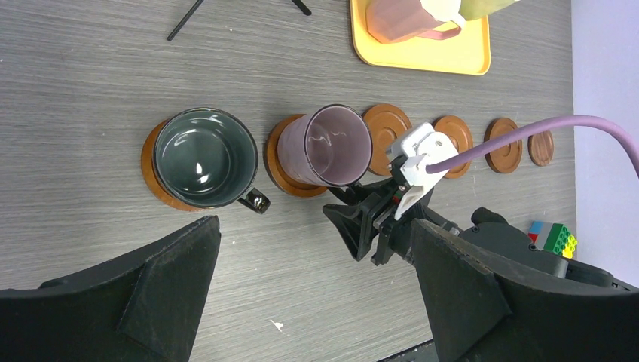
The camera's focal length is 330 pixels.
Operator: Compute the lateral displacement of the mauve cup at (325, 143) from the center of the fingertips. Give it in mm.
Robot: right by 11 millimeters
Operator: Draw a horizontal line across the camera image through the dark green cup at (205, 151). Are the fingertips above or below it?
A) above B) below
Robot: B
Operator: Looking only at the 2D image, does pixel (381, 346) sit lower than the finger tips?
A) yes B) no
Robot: A
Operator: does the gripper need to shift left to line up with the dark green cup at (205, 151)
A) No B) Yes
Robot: B
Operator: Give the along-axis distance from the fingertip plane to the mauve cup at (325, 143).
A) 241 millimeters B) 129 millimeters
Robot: A
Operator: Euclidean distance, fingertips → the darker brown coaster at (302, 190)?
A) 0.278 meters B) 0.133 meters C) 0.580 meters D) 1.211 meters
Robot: A
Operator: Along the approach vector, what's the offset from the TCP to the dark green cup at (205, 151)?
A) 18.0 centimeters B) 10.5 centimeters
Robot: A
